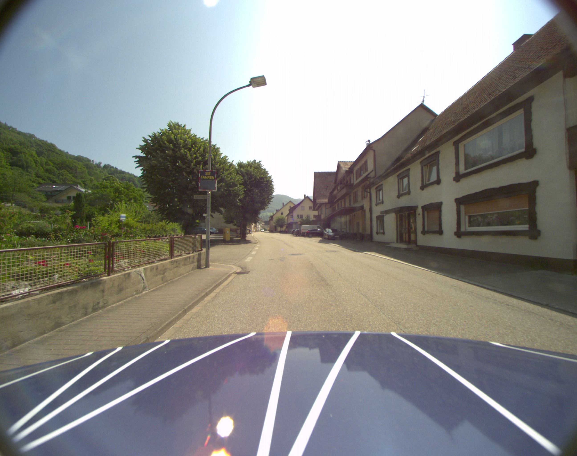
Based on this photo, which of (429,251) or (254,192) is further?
(254,192)

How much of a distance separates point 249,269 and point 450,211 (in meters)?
9.83

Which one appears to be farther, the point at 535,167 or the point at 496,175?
the point at 496,175

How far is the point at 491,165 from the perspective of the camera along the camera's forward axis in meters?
7.71

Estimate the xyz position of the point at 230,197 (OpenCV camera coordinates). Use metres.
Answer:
(-5.20, -2.84, 17.83)

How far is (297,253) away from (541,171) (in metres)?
10.6

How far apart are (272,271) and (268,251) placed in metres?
6.92

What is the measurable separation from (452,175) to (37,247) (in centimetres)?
1838

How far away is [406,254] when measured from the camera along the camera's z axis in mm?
11707

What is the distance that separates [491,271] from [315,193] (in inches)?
1795

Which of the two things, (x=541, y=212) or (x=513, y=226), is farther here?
(x=513, y=226)

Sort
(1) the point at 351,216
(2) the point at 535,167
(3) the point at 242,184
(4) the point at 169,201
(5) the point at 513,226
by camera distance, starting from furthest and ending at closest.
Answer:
(1) the point at 351,216, (3) the point at 242,184, (4) the point at 169,201, (5) the point at 513,226, (2) the point at 535,167

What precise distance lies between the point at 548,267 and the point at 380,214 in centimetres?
1239

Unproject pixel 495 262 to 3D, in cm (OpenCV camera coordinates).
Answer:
(765, 120, 755)

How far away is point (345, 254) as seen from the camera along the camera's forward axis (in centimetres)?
1263

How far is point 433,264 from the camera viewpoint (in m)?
8.67

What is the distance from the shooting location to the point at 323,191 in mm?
44171

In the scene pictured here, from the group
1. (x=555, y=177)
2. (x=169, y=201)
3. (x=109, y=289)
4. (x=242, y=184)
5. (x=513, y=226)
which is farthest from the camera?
(x=242, y=184)

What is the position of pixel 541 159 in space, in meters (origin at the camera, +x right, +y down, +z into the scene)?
(7.52, -2.12, 6.04)

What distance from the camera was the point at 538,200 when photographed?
616 cm

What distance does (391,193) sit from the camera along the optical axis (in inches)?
626

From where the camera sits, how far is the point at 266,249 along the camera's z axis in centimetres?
1653

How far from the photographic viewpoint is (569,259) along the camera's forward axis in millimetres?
5490
